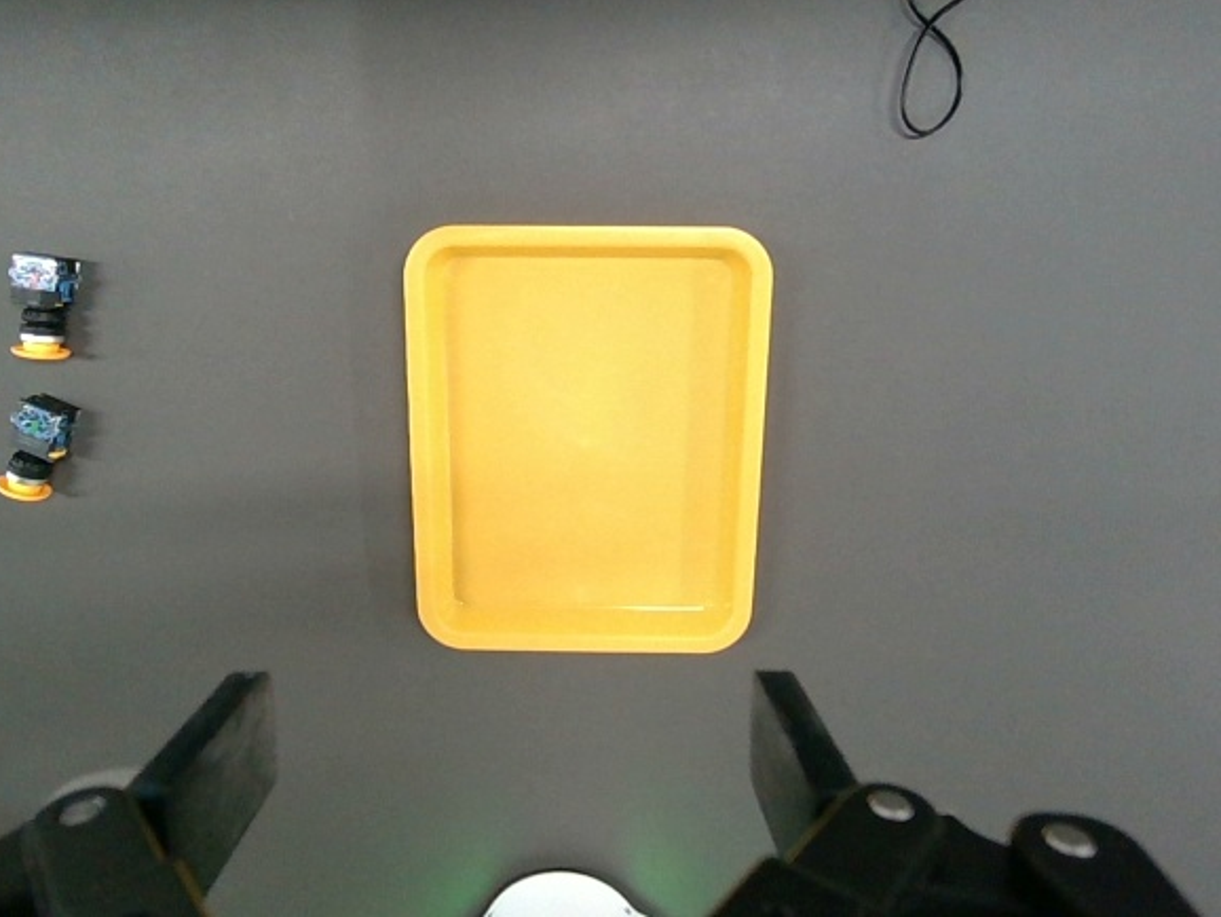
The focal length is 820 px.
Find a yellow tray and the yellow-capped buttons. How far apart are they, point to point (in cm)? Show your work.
Yellow tray: pixel (588, 434), depth ≈ 64.3 cm
Yellow-capped buttons: pixel (39, 307), depth ≈ 61.2 cm
Difference in the image plane ≈ 42.6 cm
Depth difference = 64.3 − 61.2 = 3.1 cm
Total distance = √(difference in the image plane² + depth difference²) = √(42.6² + 3.1²) = 42.7 cm
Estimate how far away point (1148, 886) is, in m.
0.089
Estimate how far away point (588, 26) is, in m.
0.578
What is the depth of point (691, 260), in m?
0.611
